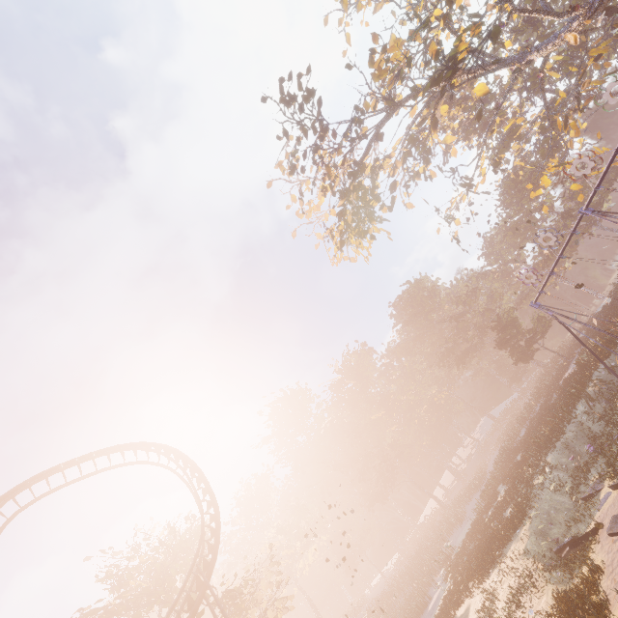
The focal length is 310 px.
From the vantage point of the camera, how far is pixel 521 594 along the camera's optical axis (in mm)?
12969

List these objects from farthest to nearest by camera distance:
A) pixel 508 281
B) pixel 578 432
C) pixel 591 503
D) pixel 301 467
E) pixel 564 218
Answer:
1. pixel 301 467
2. pixel 508 281
3. pixel 564 218
4. pixel 578 432
5. pixel 591 503

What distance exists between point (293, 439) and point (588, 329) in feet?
189

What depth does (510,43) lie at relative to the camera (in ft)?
81.8

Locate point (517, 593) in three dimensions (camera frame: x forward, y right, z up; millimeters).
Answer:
(13234, 8913, -12180)

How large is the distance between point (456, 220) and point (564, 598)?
22.4 meters

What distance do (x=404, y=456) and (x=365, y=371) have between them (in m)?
20.4

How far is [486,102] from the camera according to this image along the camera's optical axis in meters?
41.2

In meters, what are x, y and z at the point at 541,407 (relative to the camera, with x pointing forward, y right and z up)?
(34.66, 26.05, -11.10)

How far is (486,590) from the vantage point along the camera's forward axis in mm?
16375

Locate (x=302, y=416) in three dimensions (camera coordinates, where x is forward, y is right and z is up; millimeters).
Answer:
(70188, -1426, -24456)

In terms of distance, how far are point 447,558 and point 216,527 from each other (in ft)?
84.6

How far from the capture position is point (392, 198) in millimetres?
27047

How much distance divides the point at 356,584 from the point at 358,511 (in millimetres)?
17578

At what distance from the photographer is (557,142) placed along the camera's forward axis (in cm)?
3591

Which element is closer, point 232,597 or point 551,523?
point 551,523

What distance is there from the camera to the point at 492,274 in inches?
2130

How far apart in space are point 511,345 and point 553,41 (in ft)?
112

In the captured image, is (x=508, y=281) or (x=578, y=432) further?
(x=508, y=281)

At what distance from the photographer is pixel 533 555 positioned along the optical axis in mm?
13586

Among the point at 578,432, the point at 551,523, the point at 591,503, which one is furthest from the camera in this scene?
the point at 578,432

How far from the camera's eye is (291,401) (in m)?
72.8

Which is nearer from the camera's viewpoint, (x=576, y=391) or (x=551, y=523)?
(x=551, y=523)
